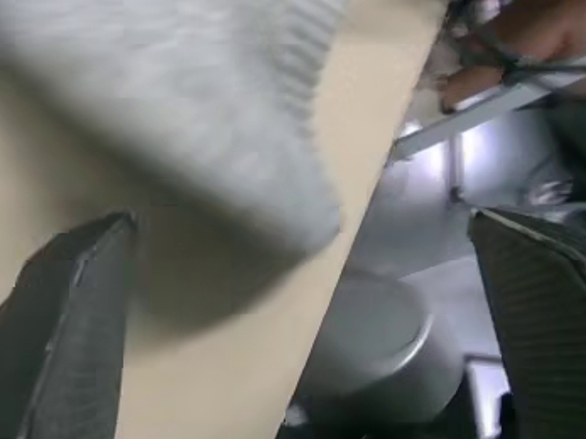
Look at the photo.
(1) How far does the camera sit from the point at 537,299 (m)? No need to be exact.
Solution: 0.09 metres
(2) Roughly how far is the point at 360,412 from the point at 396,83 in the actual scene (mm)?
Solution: 195 millimetres
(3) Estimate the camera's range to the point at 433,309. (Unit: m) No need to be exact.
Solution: 0.37 metres
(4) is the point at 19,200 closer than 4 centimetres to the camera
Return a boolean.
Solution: false
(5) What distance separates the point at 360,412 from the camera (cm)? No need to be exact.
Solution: 34 centimetres
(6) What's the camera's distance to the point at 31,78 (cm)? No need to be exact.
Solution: 10 centimetres
